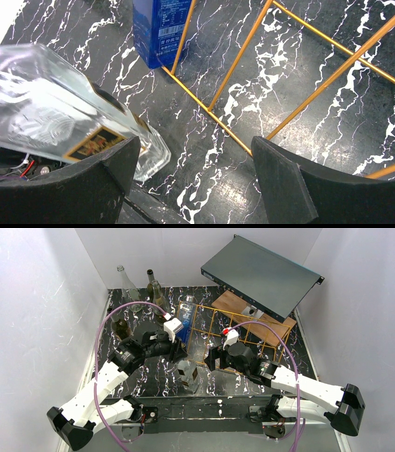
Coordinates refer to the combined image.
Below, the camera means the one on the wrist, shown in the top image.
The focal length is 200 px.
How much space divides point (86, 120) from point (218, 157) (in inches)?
7.47

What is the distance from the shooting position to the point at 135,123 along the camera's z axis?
21.4 cm

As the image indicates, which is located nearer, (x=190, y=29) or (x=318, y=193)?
(x=318, y=193)

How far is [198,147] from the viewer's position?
30.8 centimetres

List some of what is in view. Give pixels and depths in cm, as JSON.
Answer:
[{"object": "bottle", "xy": [55, 112], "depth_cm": 14.4}]

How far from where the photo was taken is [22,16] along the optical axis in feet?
1.579

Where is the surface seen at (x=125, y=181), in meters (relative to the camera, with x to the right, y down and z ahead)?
(-0.043, 0.040, 0.120)

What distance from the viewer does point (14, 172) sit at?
384mm

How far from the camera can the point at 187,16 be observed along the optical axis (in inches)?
10.39

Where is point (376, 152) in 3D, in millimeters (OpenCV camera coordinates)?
(219, 46, 244)

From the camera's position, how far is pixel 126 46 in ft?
1.242

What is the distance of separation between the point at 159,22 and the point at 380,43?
0.947 ft

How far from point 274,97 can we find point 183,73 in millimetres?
148

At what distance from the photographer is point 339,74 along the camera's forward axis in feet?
0.540

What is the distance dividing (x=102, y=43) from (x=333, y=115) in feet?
1.366

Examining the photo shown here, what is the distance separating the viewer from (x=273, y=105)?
287 millimetres

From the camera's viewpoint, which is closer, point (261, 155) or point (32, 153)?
point (261, 155)

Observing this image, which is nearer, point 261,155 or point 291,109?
point 261,155
